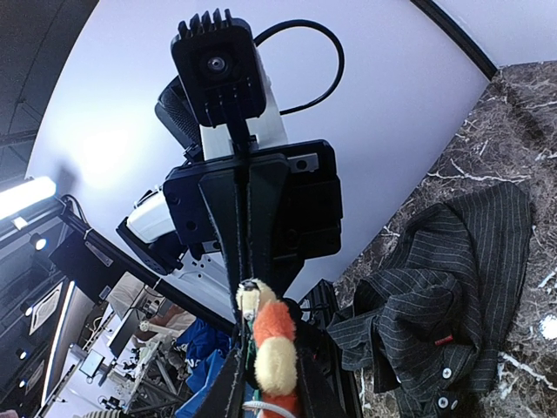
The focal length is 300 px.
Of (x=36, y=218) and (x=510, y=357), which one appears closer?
(x=510, y=357)

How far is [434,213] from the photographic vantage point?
1.420 feet

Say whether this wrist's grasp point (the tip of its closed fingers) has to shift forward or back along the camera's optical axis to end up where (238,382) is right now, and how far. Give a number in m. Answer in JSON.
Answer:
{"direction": "back", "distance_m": 0.022}

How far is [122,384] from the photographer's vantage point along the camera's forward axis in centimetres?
263.0

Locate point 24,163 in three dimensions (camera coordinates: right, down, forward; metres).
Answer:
(-2.736, -0.516, 2.508)

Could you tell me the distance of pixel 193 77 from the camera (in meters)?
0.120

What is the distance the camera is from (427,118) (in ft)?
2.030

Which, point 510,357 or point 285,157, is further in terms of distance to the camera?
point 510,357

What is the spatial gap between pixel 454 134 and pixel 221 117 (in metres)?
0.694

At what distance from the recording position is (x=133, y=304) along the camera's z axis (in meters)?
0.949

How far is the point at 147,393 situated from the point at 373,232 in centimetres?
356.6

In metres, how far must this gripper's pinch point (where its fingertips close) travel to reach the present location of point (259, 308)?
0.020

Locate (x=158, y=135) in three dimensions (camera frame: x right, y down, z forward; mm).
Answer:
(-272, -180, 675)

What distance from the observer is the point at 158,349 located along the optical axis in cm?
330.1

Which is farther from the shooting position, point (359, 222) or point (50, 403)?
point (50, 403)

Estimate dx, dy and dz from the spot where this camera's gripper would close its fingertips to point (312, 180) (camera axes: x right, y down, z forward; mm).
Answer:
(24, -69, 79)

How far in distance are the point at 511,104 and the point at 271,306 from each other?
2.089 ft

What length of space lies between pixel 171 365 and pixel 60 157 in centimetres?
352.5

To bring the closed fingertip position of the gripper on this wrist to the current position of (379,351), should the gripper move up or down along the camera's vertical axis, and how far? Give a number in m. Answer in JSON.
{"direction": "down", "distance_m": 0.124}

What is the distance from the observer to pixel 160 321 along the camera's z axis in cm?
109.3

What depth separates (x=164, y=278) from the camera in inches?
31.45

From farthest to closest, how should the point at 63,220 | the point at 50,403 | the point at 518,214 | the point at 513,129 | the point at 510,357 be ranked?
the point at 50,403, the point at 63,220, the point at 513,129, the point at 518,214, the point at 510,357

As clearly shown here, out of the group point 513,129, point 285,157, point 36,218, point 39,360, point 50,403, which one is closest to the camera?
point 285,157

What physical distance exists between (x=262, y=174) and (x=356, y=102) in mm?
569

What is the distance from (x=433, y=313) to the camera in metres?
0.269

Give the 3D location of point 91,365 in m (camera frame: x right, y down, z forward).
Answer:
(-2.032, 1.764, 2.648)

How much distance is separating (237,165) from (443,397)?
0.295m
